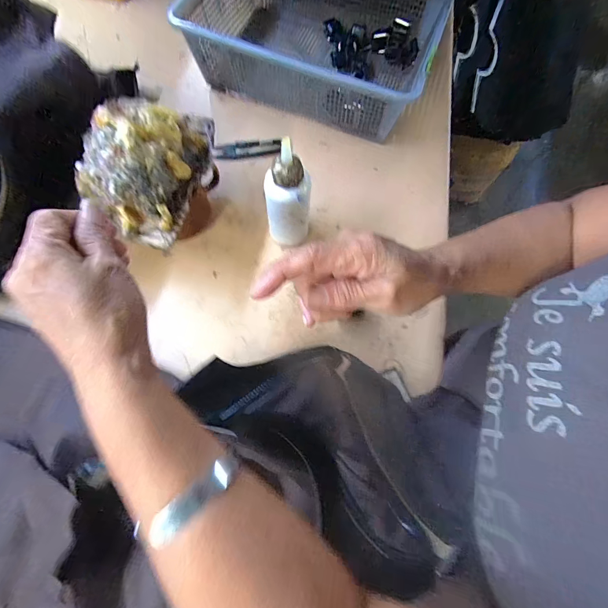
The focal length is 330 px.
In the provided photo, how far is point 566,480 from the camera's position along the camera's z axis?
170mm

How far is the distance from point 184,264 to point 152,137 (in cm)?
13.4

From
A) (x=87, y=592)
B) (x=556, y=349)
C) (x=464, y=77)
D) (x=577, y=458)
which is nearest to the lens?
(x=577, y=458)

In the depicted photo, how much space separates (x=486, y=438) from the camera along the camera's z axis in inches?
8.87

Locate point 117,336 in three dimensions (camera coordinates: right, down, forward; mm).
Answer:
(-98, 17, 175)

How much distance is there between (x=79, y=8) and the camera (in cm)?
50.6

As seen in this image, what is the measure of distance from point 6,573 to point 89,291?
0.28 meters

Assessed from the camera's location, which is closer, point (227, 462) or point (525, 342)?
point (227, 462)

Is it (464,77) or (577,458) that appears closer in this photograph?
(577,458)

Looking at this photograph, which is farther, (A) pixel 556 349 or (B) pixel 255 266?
(B) pixel 255 266

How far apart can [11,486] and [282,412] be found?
244 mm

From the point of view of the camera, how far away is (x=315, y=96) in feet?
1.45

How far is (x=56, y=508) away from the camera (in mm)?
261

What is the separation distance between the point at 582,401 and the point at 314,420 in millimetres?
223

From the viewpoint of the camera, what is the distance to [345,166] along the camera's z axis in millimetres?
441

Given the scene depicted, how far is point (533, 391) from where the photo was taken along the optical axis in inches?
8.00

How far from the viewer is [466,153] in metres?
1.07

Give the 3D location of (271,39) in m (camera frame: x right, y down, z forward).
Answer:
(-0.050, -0.402, 0.501)

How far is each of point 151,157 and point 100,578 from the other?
0.33m

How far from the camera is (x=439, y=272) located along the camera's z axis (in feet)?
0.74

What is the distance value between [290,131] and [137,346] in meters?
0.38

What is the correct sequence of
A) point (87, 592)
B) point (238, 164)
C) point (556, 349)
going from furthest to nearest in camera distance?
1. point (238, 164)
2. point (87, 592)
3. point (556, 349)

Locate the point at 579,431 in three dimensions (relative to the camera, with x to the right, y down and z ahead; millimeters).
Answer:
(143, 66, 174)
